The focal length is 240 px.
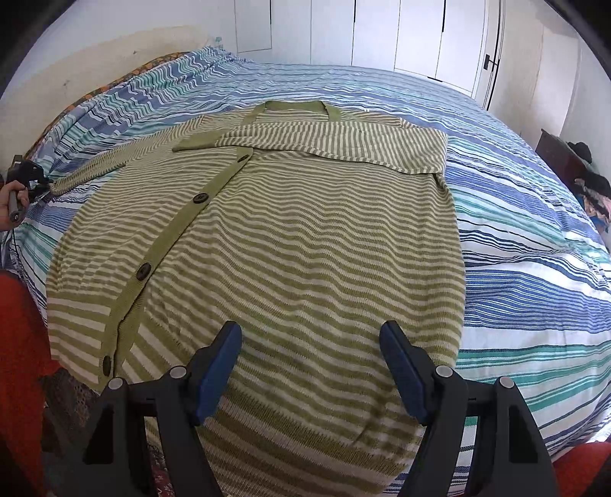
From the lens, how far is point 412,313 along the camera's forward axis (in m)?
0.120

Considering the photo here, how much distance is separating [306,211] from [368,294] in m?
0.077

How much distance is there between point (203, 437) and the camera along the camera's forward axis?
0.085 metres

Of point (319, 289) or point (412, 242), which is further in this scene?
point (412, 242)

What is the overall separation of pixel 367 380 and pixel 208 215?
0.154 metres

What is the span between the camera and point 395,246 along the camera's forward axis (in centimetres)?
15.1

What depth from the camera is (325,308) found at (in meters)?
0.125

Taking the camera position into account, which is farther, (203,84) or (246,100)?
(203,84)

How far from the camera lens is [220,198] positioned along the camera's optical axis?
185 mm

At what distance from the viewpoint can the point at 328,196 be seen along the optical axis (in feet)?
0.619

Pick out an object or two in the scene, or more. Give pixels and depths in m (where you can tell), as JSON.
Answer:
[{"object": "cardigan", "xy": [290, 244], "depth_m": 0.149}, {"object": "striped bedspread", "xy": [535, 244]}]

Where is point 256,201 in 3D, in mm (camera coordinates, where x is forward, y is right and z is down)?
(182, -41, -48)

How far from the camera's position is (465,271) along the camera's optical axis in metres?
0.142

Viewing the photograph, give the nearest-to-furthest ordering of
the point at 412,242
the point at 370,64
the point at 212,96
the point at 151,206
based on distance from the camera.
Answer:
the point at 412,242
the point at 151,206
the point at 212,96
the point at 370,64

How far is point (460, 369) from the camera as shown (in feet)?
0.325

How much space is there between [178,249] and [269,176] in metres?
0.112

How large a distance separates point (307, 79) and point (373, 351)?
947mm

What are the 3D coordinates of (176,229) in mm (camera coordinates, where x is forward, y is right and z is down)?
(167, -105, -25)
